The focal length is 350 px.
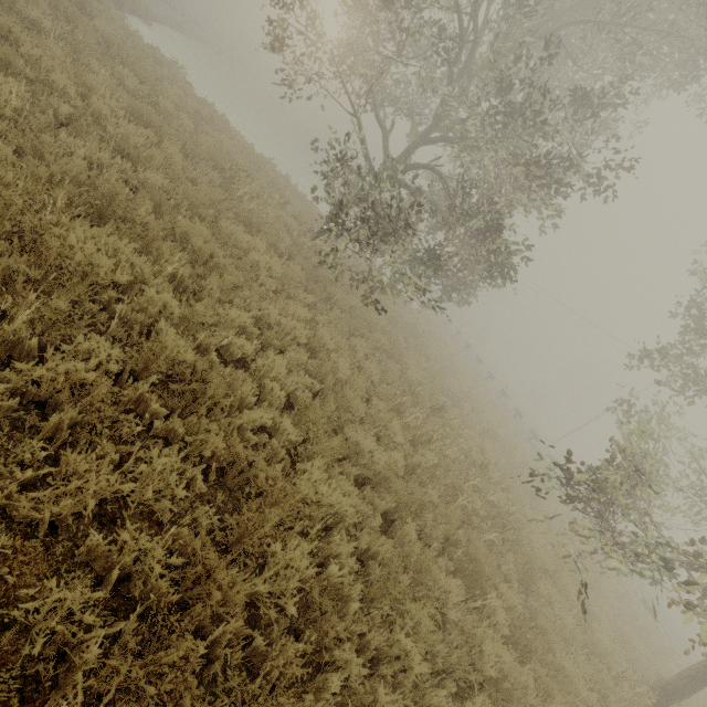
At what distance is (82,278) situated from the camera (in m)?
3.97

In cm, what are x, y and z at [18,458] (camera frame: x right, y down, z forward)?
(-243, 76, 256)

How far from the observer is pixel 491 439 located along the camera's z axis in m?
13.2

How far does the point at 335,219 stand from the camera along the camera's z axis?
9.07m

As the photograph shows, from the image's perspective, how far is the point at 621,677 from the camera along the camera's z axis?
738 centimetres

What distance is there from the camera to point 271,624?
10.4 feet

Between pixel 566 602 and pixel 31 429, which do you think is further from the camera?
pixel 566 602

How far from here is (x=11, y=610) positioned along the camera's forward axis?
2.10m

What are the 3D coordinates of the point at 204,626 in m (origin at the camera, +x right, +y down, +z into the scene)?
(-1.13, 2.09, 2.70)

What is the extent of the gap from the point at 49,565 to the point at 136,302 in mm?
2707

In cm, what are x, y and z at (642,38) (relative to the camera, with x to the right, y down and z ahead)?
(684, -747, 838)

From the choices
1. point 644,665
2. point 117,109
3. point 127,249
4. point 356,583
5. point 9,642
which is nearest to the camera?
point 9,642

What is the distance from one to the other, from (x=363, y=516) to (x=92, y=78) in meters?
9.33

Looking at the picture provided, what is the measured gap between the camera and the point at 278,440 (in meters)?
4.80

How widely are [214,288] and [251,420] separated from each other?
2.20m

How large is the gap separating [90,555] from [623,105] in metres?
13.2

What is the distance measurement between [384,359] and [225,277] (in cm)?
592

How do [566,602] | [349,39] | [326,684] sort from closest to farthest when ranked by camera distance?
1. [326,684]
2. [566,602]
3. [349,39]

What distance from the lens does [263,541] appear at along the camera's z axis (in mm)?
3305

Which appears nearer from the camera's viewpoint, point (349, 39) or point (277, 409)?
point (277, 409)

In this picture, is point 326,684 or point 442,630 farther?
point 442,630

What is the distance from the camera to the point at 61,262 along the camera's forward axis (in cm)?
354
